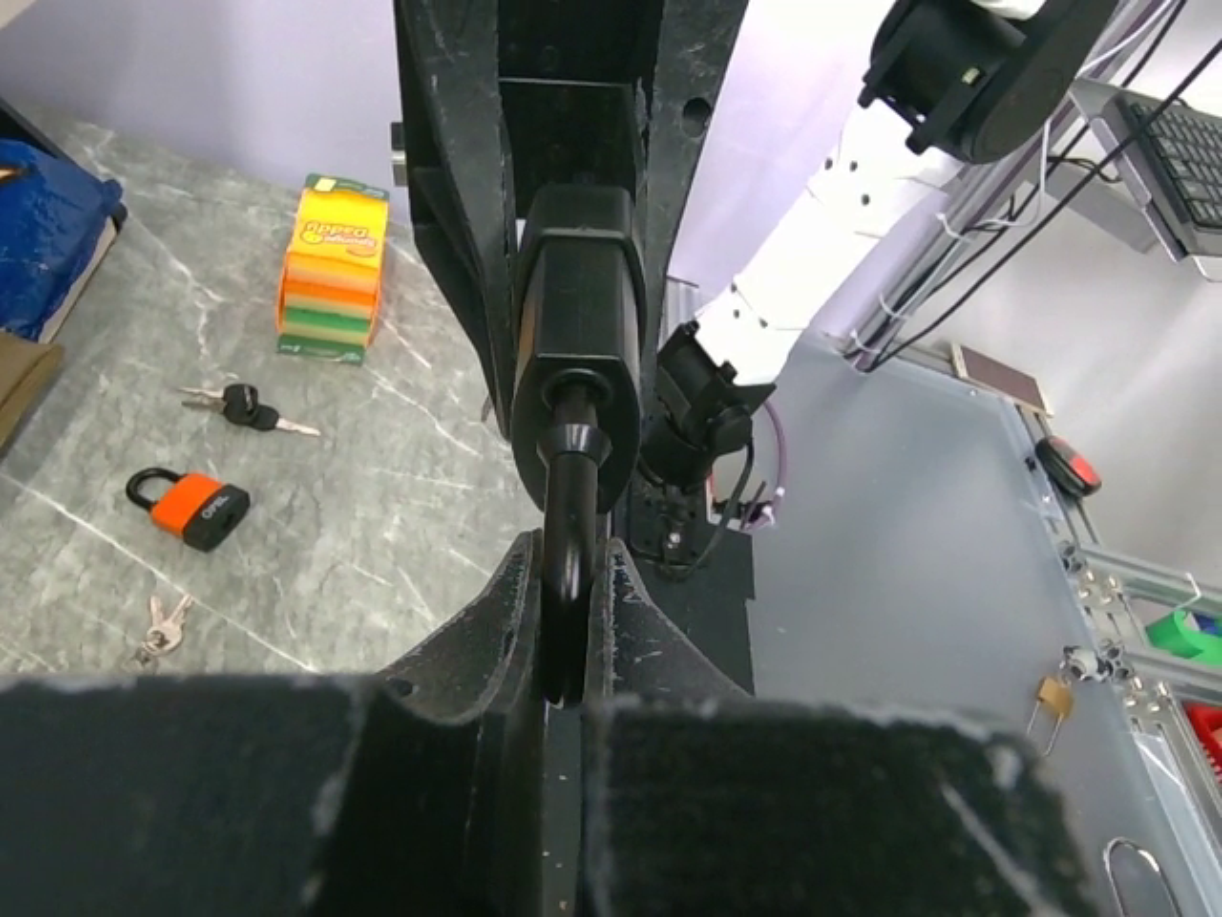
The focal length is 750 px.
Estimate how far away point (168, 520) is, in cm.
47.1
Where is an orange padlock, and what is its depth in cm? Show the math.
Pixel: (201, 507)
Edges: (126, 486), (236, 525)
Span in pixels = sqrt((236 - 126)^2 + (525 - 486)^2) = 117 px
Actual span ≈ 7.5 cm
Distance = focal length * actual span / span in pixels = 750 * 7.5 / 117 = 48.1 cm
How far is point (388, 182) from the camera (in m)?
0.774
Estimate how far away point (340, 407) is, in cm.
59.2
